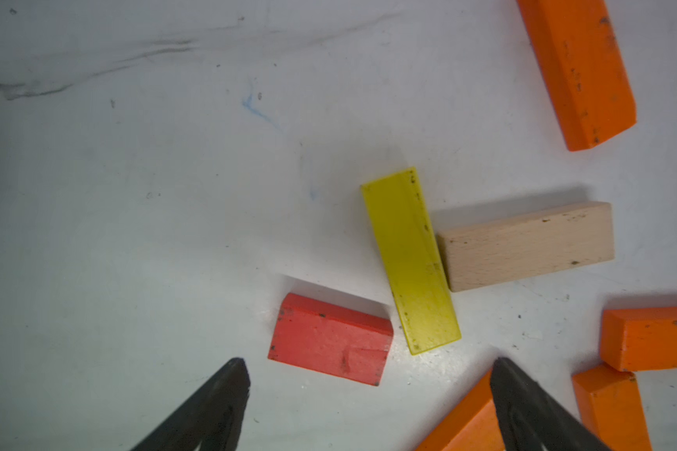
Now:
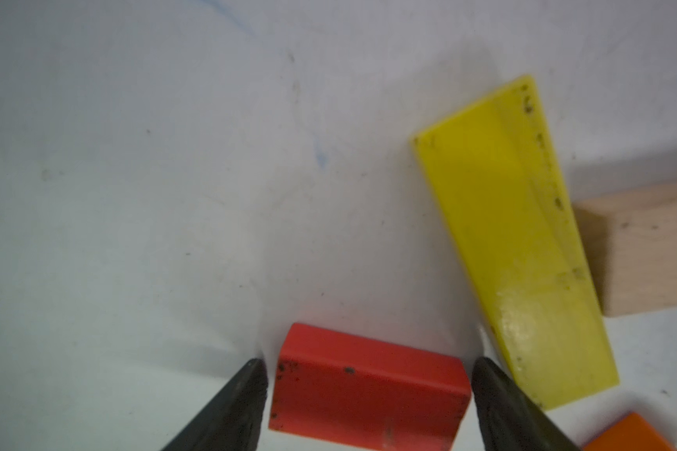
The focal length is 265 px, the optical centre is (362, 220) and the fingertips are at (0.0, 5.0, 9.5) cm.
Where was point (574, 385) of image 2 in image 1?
[436, 335]
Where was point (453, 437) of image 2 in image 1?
[383, 366]
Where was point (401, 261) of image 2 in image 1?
[354, 255]
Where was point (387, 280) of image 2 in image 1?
[346, 266]
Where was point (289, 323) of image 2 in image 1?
[286, 292]
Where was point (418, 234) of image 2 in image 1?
[364, 240]
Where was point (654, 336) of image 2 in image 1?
[502, 307]
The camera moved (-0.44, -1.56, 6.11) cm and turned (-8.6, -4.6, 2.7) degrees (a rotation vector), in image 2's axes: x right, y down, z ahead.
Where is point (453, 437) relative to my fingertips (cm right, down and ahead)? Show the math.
In image 1: (383, 366)
Lens distortion: small
Without the rotation = (383, 366) rotated by (8.6, 4.6, -2.7) degrees = (408, 317)
Shift in y = 317 - 437 = -120 px
Pixels from centre = 317 - 220 = 97 px
Depth = (focal length * move down - pixels from centre * move ahead) / shift = (265 * (-1.56) - 97 * 6.11) / (-120) = (-413.4 - 592.67) / (-120) = -1006.07 / (-120) = 8.4 cm
Right of the camera ~ 2.9 cm
Down from the camera ~ 6.5 cm
From the fingertips = (right, down, depth) - fingertips = (2.9, 6.5, 8.4) - (0.0, 5.0, 9.5) = (2.9, 1.5, -1.1) cm
Between the fingers? maybe
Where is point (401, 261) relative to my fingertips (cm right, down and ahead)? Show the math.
In image 1: (354, 255)
Lens distortion: small
Without the rotation = (354, 255) rotated by (8.6, 4.6, -2.7) degrees = (376, 215)
Shift in y = 215 - 261 = -46 px
Pixels from centre = 215 - 220 = -5 px
Depth = (focal length * move down - pixels from centre * move ahead) / shift = (265 * (-1.56) - (-5) * 6.11) / (-46) = (-413.4 - (-30.55)) / (-46) = -382.85 / (-46) = 8.3 cm
Right of the camera = (x - centre x) * depth / focal length = (401 - 362) * 8.3 / 265 = 1.2 cm
Down from the camera = (y - centre y) * depth / focal length = (261 - 220) * 8.3 / 265 = 1.3 cm
From the fingertips = (right, down, depth) - fingertips = (1.2, 1.3, 8.3) - (0.0, 5.0, 9.5) = (1.2, -3.7, -1.2) cm
Between the fingers? no
